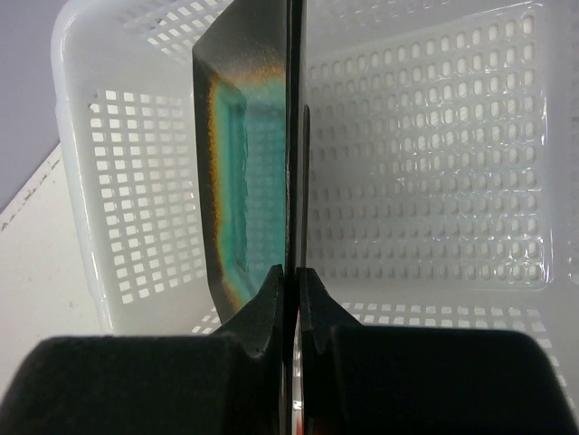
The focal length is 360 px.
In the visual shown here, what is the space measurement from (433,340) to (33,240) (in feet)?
1.782

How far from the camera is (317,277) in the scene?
0.128 meters

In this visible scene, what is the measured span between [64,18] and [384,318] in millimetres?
320

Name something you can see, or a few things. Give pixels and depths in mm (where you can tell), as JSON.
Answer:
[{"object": "square teal plate", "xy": [240, 172]}, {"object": "white plastic bin", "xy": [434, 136], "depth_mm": 250}]

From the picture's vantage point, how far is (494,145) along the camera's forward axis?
0.778 feet

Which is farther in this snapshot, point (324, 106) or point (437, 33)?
point (324, 106)

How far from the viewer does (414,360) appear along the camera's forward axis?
1.30 inches

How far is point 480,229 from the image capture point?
0.815 feet

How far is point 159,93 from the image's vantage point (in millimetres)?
314

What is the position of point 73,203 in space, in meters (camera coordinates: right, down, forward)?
(-0.186, -0.014, 0.297)

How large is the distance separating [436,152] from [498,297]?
0.112 m

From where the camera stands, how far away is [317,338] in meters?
0.077

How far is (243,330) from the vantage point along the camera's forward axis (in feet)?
0.269

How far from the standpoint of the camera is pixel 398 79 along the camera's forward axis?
0.832ft

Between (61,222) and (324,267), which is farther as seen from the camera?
(61,222)

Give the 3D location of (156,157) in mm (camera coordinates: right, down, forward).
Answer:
(-126, -57, 323)

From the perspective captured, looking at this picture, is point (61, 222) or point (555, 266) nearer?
point (555, 266)

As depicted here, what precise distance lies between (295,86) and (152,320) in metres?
0.260
